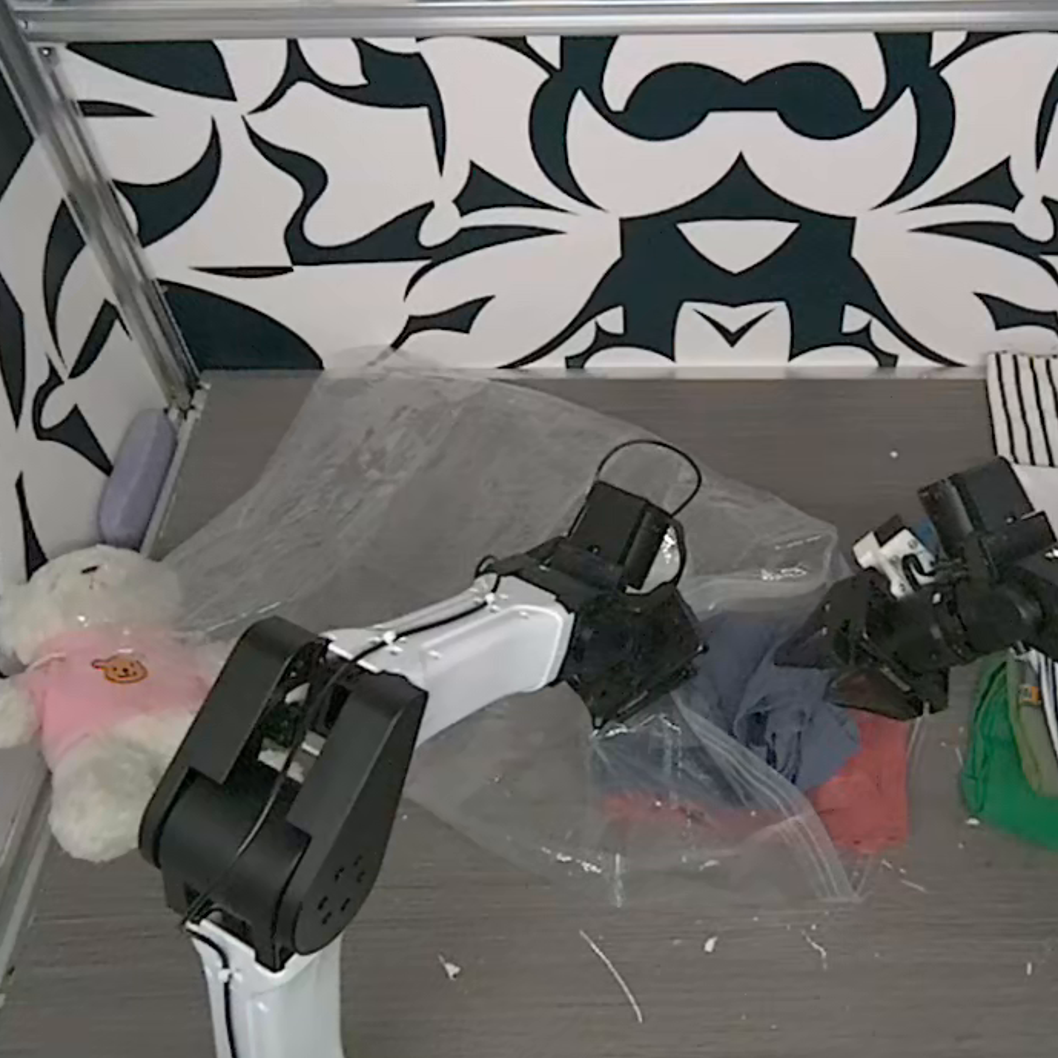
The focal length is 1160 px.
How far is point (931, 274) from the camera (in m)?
1.17
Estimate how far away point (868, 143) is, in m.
1.06
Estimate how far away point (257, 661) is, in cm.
53.1
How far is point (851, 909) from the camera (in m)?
0.87
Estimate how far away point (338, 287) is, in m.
1.18
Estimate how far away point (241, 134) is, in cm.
104.5
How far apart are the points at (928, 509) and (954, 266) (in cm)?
47.4
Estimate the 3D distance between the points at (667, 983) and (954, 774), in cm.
28.1
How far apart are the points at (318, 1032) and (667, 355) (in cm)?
79.5
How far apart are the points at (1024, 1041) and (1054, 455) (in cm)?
55.5
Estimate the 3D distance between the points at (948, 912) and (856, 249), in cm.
62.6
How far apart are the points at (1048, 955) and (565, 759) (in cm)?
39.0
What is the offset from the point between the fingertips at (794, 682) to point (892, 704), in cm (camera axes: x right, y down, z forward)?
6.3, 0.6, -5.7
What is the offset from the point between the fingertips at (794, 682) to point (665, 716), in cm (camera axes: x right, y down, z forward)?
-9.7, 3.0, 2.6
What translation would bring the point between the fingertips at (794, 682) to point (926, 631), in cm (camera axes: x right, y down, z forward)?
8.0, -4.9, -9.3
